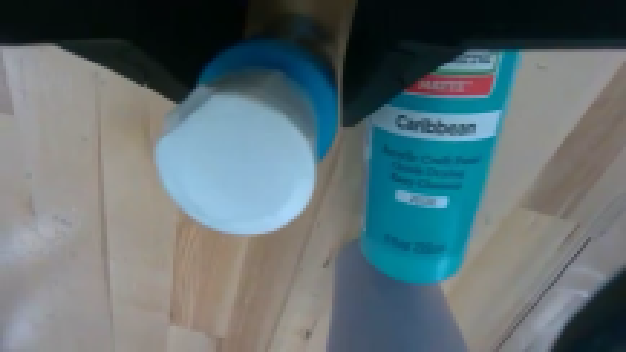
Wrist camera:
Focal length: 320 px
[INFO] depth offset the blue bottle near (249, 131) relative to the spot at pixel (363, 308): -96 mm
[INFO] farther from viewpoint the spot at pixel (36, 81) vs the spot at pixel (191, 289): the spot at pixel (191, 289)
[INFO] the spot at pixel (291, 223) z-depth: 181 mm
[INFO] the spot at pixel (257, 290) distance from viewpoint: 212 mm
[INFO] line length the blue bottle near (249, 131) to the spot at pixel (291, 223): 140 mm
